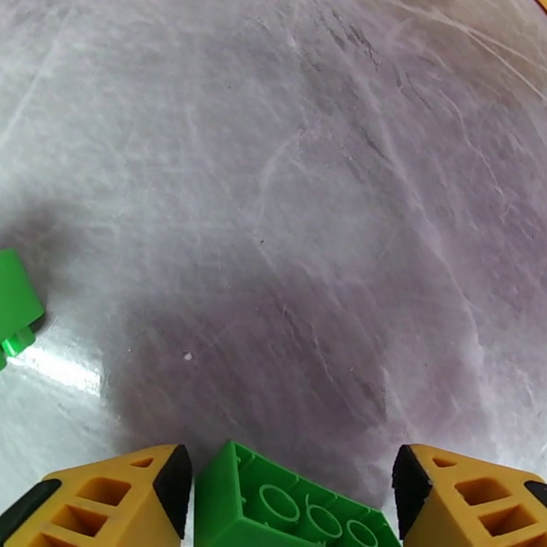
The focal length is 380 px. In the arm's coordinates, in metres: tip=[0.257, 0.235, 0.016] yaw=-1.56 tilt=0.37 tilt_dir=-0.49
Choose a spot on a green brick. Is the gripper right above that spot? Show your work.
Green brick: at (251, 502)
Where the gripper would land: (298, 465)
Error right in the image ≈ -0.013 m
Error up in the image ≈ 0.000 m
Image right, in the arm's axes = (cos(yaw), sin(yaw)) = (cos(-1.56), sin(-1.56)) = (0.011, -1.000)
Image up, in the arm's axes = (-sin(yaw), cos(yaw)) = (1.000, 0.011)
Move = error right * image right + error up * image up = -0.013 * (0.011, -1.000) + 0.000 * (1.000, 0.011) = (0.000, 0.013) m
Goal = tip + move = (0.257, 0.235) + (0.000, 0.013) = (0.257, 0.248) m
Distance to move = sqrt(0.000^2 + 0.013^2) = 0.013 m
Lined up (within 0.02 m)? 0.013 < 0.02, so yes
